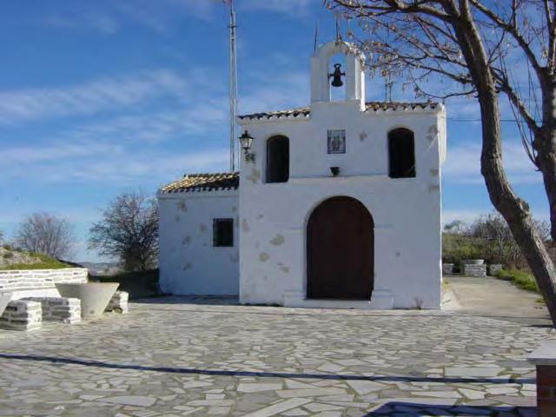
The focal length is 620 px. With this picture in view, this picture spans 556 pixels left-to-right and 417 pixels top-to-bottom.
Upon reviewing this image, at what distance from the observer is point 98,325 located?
36.9 ft

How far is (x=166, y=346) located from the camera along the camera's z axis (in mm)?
9008

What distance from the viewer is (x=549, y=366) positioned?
15.1 feet

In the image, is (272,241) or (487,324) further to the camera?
(272,241)

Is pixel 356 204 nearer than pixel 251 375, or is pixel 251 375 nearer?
pixel 251 375

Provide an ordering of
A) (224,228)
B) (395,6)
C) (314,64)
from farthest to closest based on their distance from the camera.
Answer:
(224,228), (314,64), (395,6)

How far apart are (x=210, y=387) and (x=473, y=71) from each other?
13.1ft

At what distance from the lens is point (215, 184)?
18.7 metres

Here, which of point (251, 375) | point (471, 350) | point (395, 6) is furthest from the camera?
point (471, 350)

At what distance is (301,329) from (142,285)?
9479mm

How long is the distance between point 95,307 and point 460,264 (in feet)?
70.2

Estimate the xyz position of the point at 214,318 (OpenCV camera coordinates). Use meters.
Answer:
(-1.29, 2.23, 12.52)

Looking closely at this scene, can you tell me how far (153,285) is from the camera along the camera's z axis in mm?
18922

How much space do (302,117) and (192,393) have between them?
33.0 feet

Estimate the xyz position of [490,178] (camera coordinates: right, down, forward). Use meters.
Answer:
(1.81, -0.25, 5.25)

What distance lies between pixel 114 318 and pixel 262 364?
566cm

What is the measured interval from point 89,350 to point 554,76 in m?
6.71

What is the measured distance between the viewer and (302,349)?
8648 millimetres

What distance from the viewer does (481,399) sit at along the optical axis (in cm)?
575

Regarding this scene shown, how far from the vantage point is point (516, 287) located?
66.9 ft

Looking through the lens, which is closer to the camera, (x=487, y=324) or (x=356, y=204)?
(x=487, y=324)

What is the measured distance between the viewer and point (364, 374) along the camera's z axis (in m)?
6.94

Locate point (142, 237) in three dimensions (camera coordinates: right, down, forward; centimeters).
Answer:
(-508, 109, 2309)
